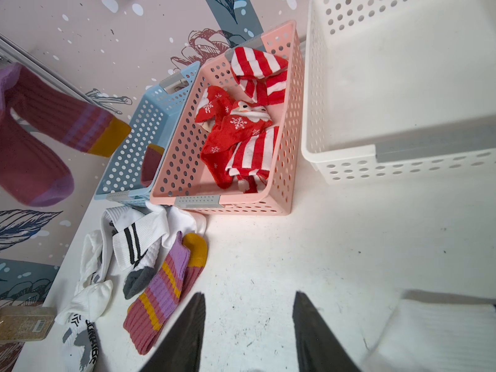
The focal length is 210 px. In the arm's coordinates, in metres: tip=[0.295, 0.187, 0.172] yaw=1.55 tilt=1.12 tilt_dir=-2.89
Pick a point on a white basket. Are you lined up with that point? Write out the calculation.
White basket: pixel (422, 71)
Going straight down, the gripper lands at: (325, 319)
Offset right in the image: about 0.175 m
Offset up in the image: about 0.252 m
Image right, in the arm's axes = (cos(yaw), sin(yaw)) = (cos(1.55), sin(1.55)) = (0.021, 1.000)
Image up, in the arm's axes = (-sin(yaw), cos(yaw)) = (-1.000, 0.021)
Move = offset right * image right + offset up * image up = 0.175 * (0.021, 1.000) + 0.252 * (-1.000, 0.021) = (-0.248, 0.180) m
Goal = tip + move = (0.295, 0.187) + (-0.248, 0.180) = (0.047, 0.367) m
Length of the move = sqrt((-0.248)^2 + 0.180^2) = 0.306 m
Lined up (within 0.02 m)? 0.306 >= 0.02, so no
